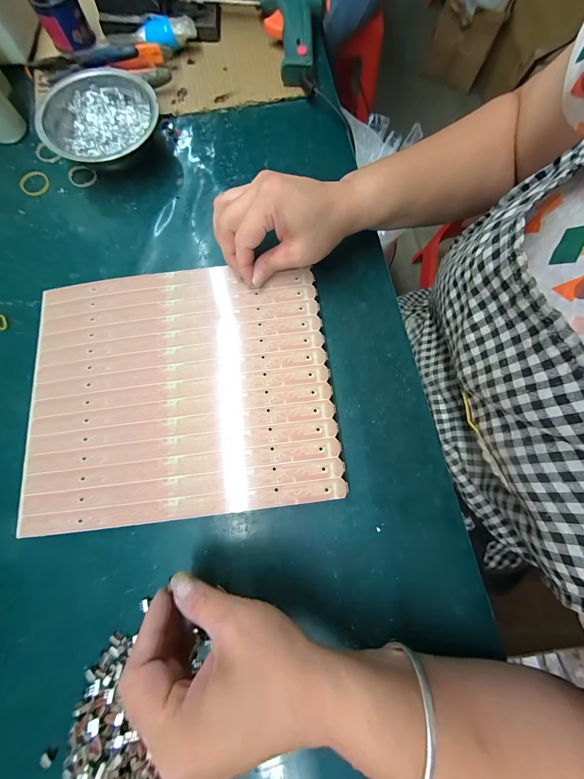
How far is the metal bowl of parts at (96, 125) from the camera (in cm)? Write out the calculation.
Endpoints: (34, 117), (159, 117)
Physical size ≈ 14.5 cm
Size in the image = 159 - 34 = 125 px
Focal length ≈ 270 px
Distance from the camera = focal length × physical size / size in the image = 270 × 14.5 / 125 = 31.3 cm
